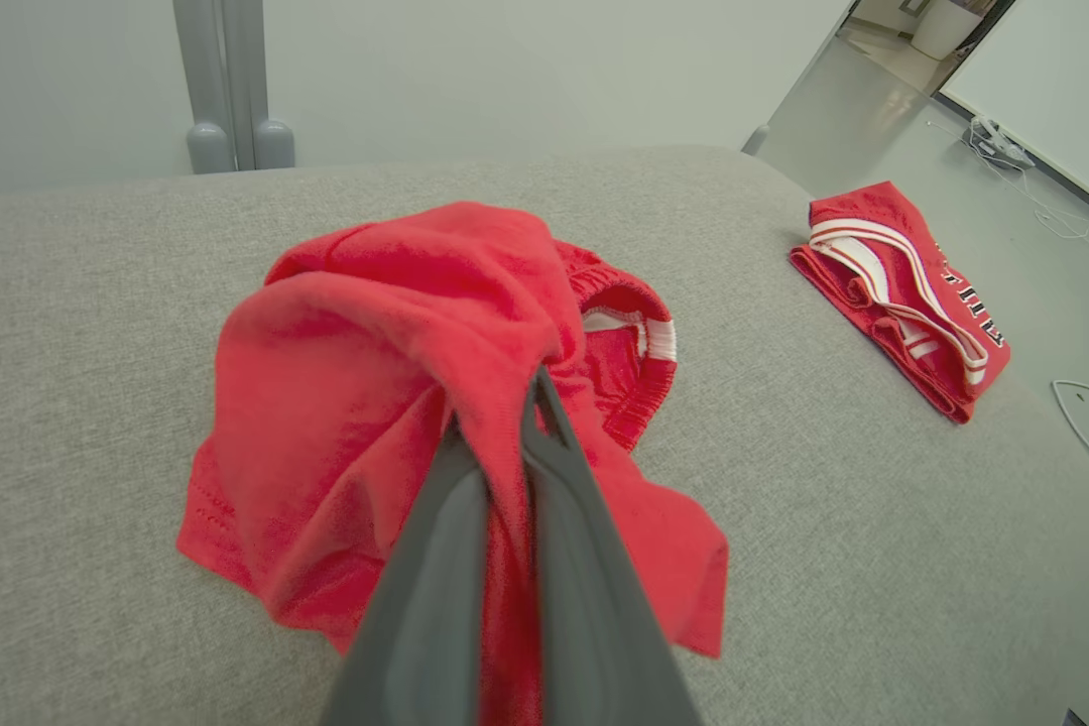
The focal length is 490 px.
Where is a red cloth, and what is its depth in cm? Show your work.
Location: (872, 260)
Edge pixels: (820, 201), (996, 378)
Apparent size = √((996 − 820)² + (378 − 201)²) = 250 px
Actual size ≈ 18.5 cm
Depth = focal length × actual size ÷ apparent size = 490 × 18.5 ÷ 250 = 36.3 cm
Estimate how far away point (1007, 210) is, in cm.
207.0
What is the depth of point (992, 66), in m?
2.74
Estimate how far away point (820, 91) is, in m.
2.36
